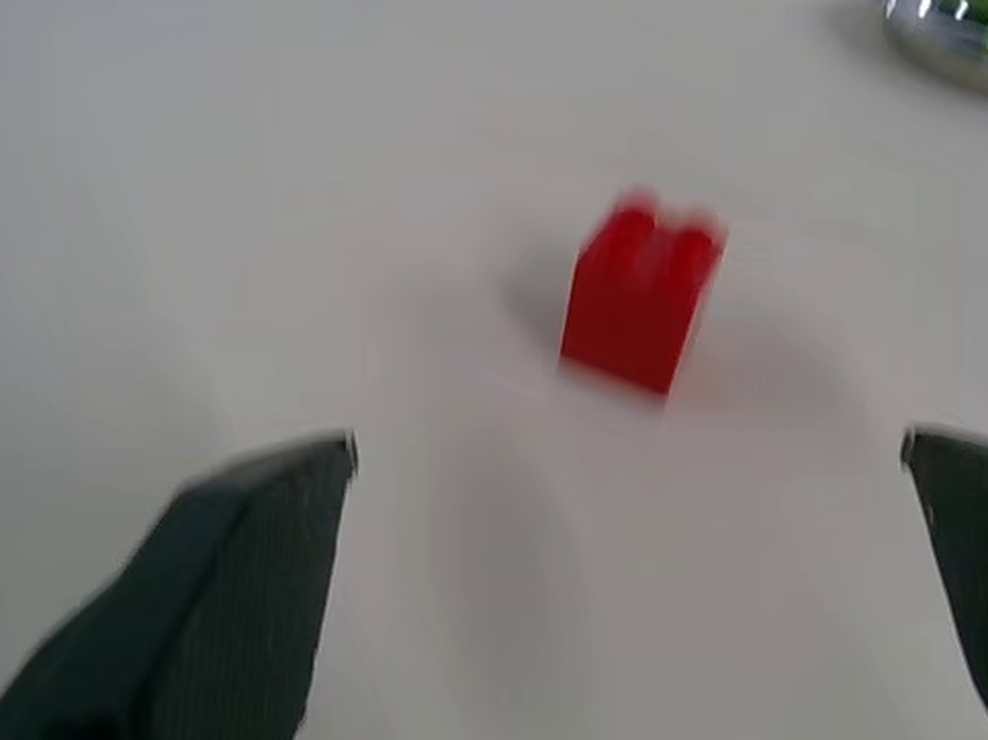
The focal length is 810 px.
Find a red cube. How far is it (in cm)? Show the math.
Location: (647, 266)
Edges: (604, 373), (664, 219)
Apparent span = √((664 - 604)² + (373 - 219)²) = 165 px
Physical span ≈ 4.4 cm
Distance from the camera = focal length × physical span / apparent span = 810 × 4.4 / 165 = 21.6 cm
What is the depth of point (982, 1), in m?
0.481
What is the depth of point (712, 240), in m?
0.212
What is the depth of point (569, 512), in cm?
19.2
